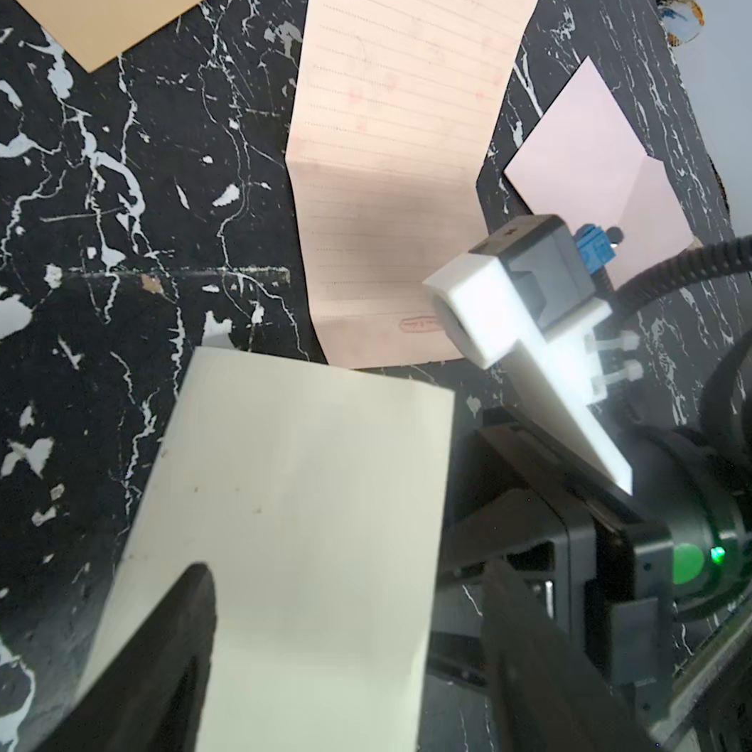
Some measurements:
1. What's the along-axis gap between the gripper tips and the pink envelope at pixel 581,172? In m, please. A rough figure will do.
0.34 metres
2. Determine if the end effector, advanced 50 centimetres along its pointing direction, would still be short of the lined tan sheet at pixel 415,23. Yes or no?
No
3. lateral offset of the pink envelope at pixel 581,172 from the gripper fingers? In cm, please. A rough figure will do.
19 centimetres right
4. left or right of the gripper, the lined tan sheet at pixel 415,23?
Right
